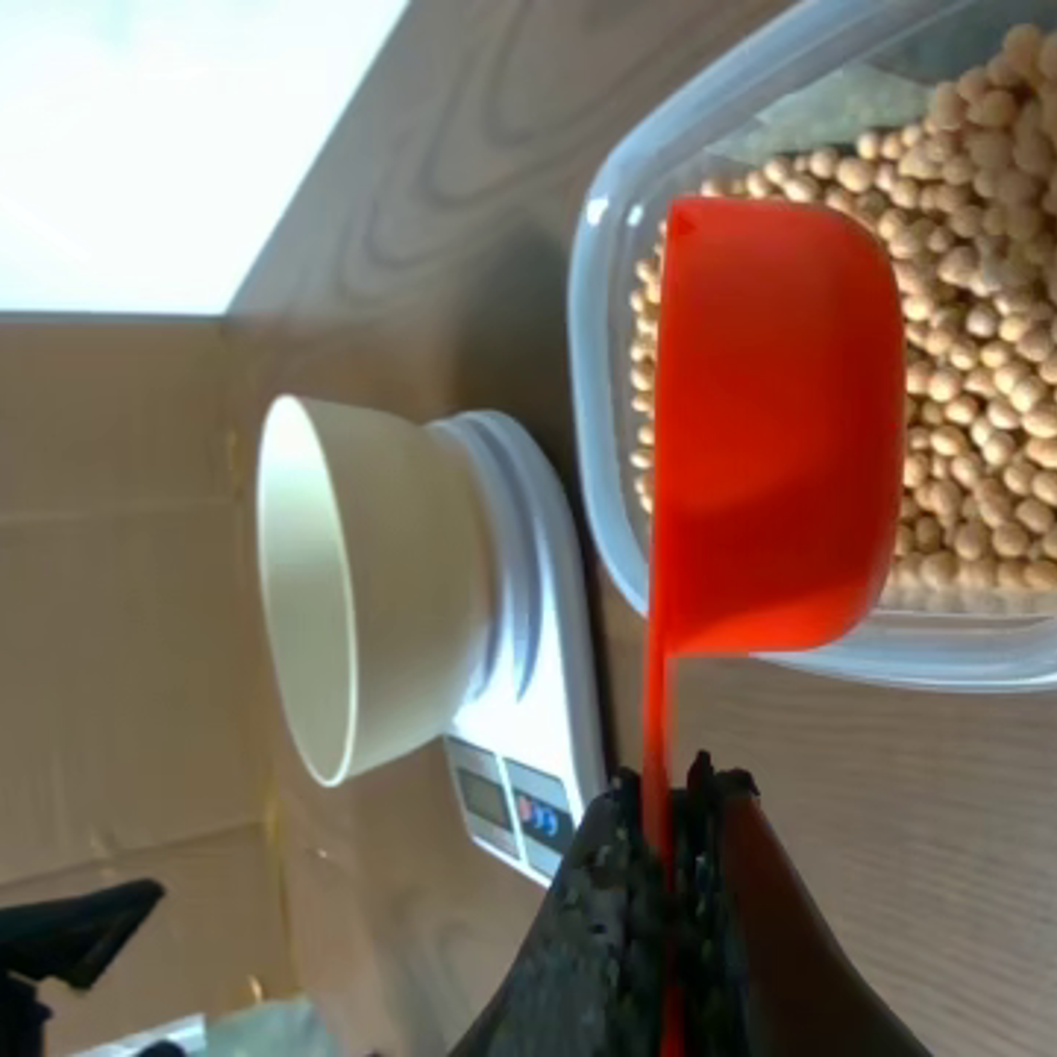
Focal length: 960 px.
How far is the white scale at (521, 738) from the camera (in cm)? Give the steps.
True span ≈ 21.7 cm
Edge pixels: (490, 413), (536, 878)
Span in pixels = sqrt((536 - 490)^2 + (878 - 413)^2) = 467 px
Depth = focal length * true span / span in pixels = 960 * 21.7 / 467 = 44.6 cm
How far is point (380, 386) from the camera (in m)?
0.62
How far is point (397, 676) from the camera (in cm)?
35.8
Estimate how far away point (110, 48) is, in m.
0.54
